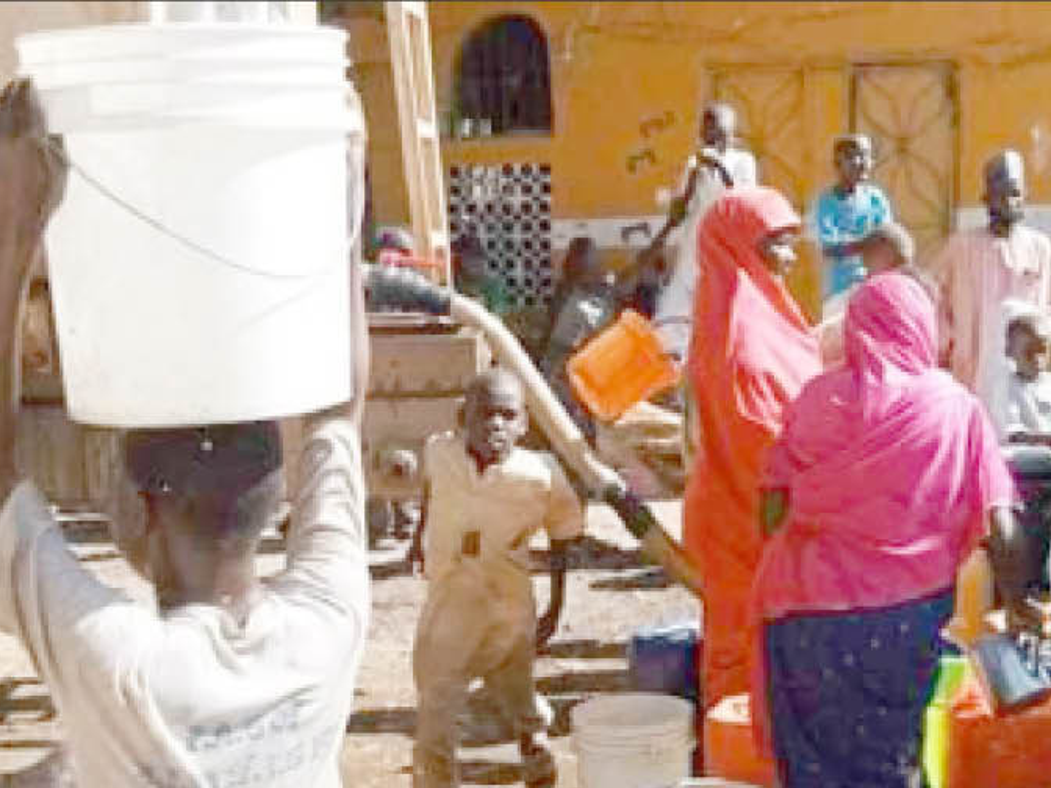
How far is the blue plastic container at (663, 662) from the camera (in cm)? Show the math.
Endpoints: (684, 623), (684, 699)
True size ≈ 23.6 cm
Apparent size = 699 - 623 = 76 px
Focal length ≈ 1680 px
Distance from the camera = focal length × true size / apparent size = 1680 × 23.6 / 76 = 521.7 cm
